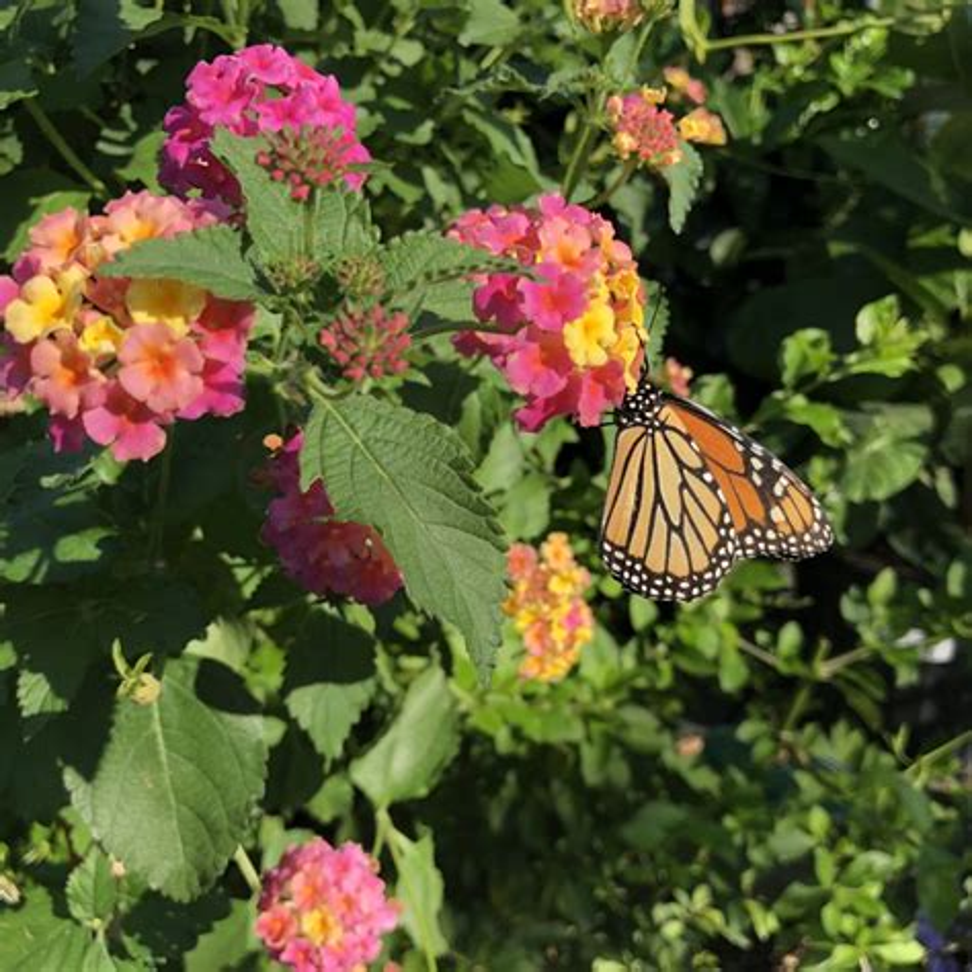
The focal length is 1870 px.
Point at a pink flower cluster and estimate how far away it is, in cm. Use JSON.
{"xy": [558, 308], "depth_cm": 32.6}
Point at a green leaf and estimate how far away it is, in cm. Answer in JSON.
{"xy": [415, 509], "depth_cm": 30.8}
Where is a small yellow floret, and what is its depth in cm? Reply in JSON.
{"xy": [165, 304], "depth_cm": 29.9}
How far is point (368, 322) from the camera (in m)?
0.30
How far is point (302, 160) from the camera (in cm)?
30.6
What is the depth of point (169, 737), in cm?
37.3
